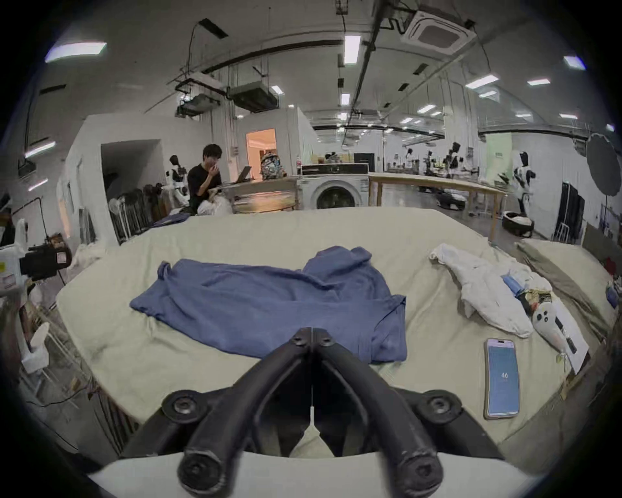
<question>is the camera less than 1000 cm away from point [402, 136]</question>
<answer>Yes.</answer>
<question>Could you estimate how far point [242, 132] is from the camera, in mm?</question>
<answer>5738 mm.</answer>
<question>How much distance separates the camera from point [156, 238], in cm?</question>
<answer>81.1 cm.</answer>
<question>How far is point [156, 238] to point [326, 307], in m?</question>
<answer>1.042 m.</answer>
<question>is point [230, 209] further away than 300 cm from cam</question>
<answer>No.</answer>
